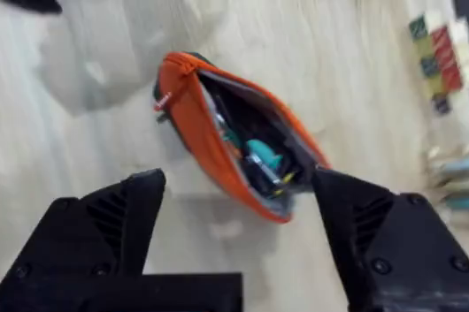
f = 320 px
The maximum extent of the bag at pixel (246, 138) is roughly 220 mm.
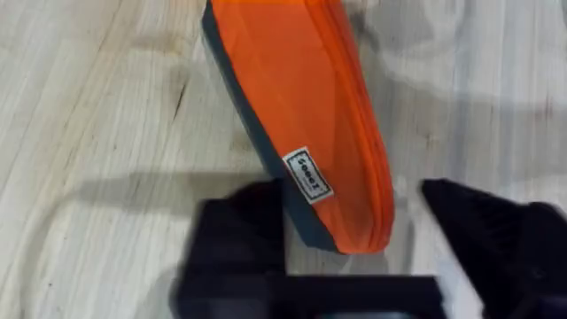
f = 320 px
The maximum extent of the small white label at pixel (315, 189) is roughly 34 mm.
